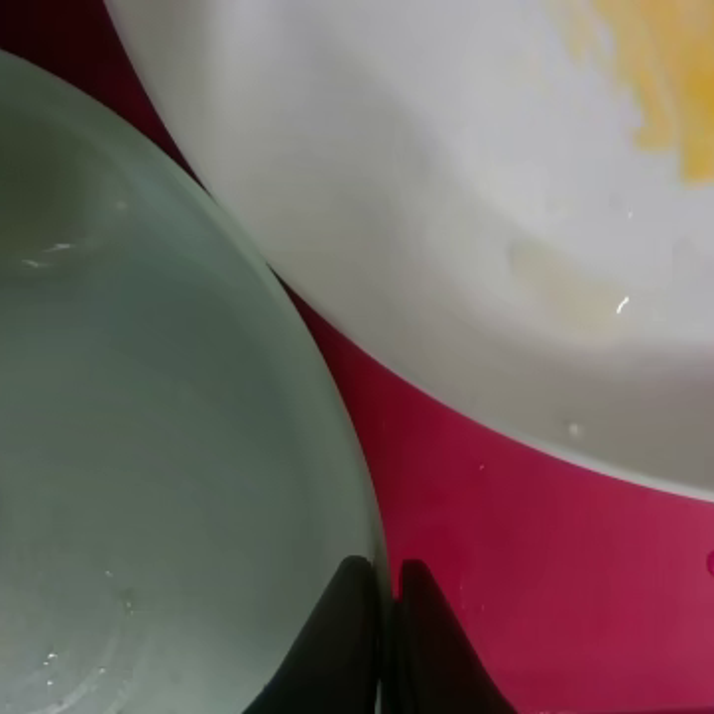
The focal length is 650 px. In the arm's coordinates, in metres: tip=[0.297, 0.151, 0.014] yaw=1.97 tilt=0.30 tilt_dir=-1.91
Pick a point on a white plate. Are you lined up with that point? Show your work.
White plate: pixel (546, 238)
Going straight down, the gripper lands at: (407, 522)
Error right in the picture ≈ 0.021 m
Error up in the picture ≈ 0.050 m
Picture right, in the arm's axes = (cos(yaw), sin(yaw)) = (cos(1.97), sin(1.97)) = (-0.389, 0.921)
Picture up, in the arm's axes = (-sin(yaw), cos(yaw)) = (-0.921, -0.389)
Move = error right × picture right + error up × picture up = 0.021 × (-0.389, 0.921) + 0.050 × (-0.921, -0.389) = (-0.054, 0.000) m
Goal = tip + move = (0.297, 0.151) + (-0.054, 0.000) = (0.243, 0.151) m
Length of the move = √((-0.054)² + 0.000²) = 0.054 m
Lined up (within 0.02 m)? 0.054 ≥ 0.02, so no
